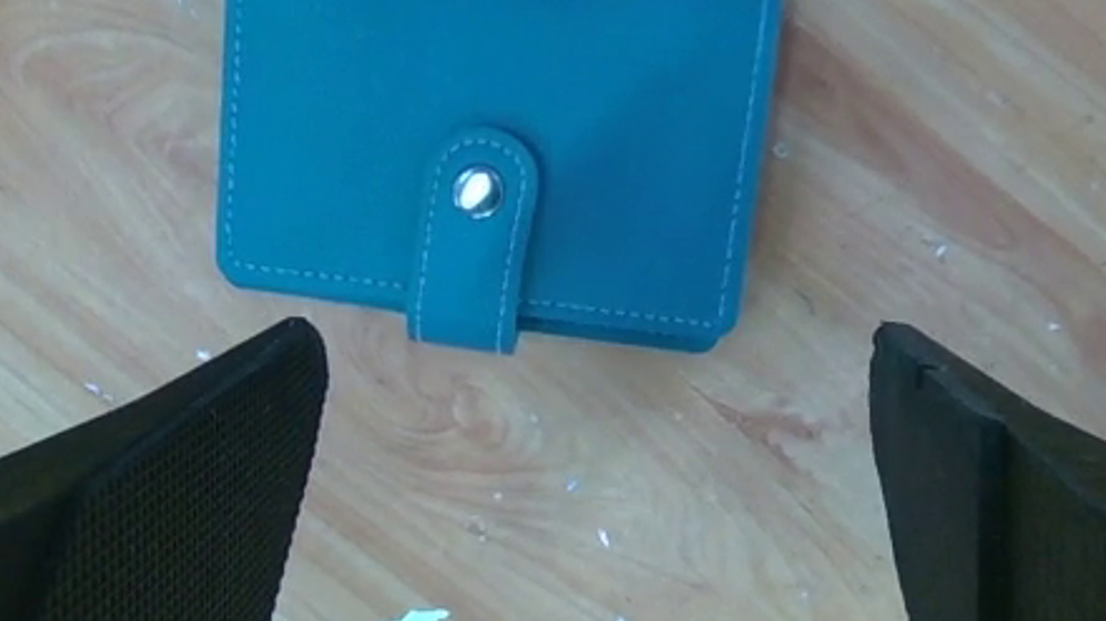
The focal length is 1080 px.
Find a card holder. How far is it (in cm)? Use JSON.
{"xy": [496, 91], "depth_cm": 20.4}
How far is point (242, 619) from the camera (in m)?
0.119
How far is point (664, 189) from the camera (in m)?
0.208
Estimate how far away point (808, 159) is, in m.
0.224
